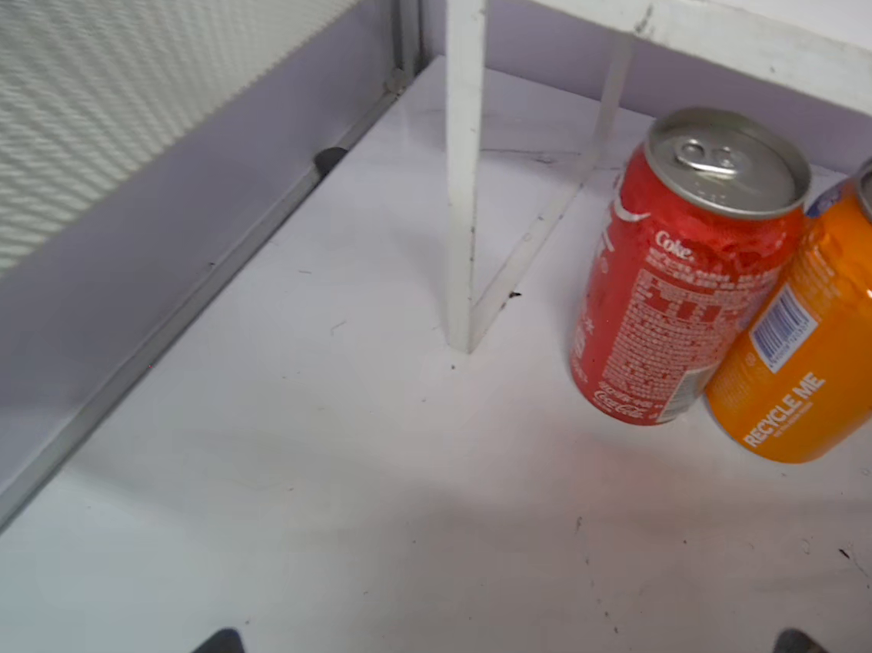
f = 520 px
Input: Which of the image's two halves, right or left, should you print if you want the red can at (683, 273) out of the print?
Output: left
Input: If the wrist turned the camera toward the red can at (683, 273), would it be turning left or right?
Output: right
